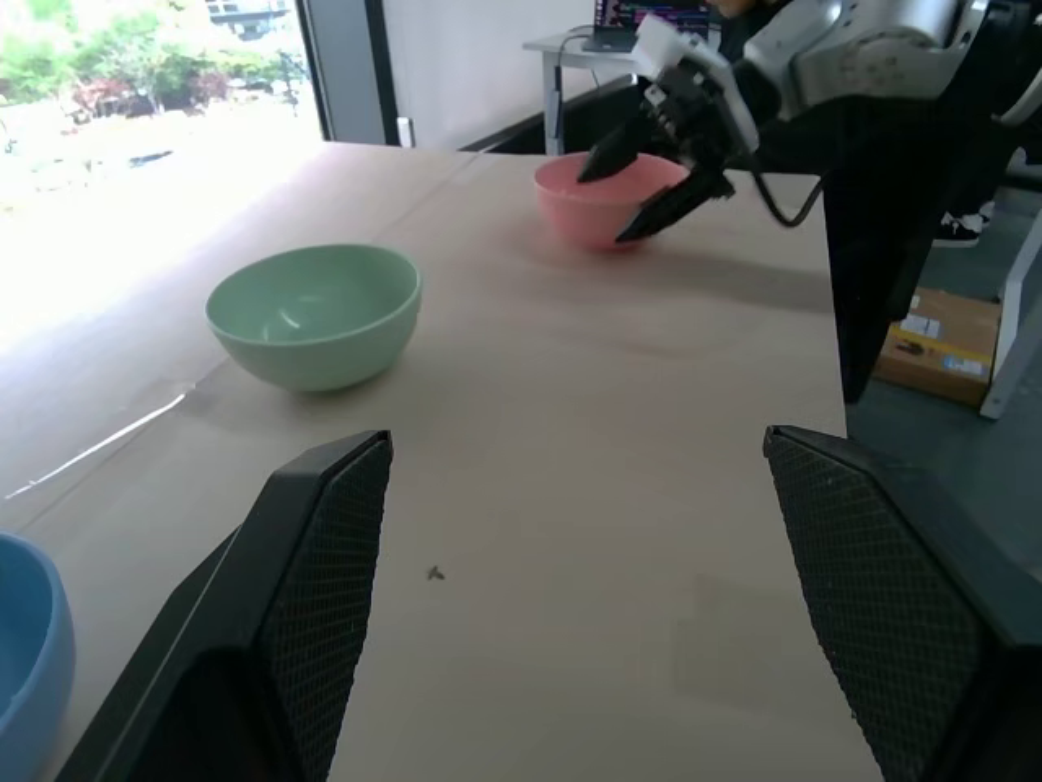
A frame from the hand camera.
Operator: Is the breadth of the green bowl smaller than 30 cm? Write 1 for yes and 0 for no.
Robot: 1
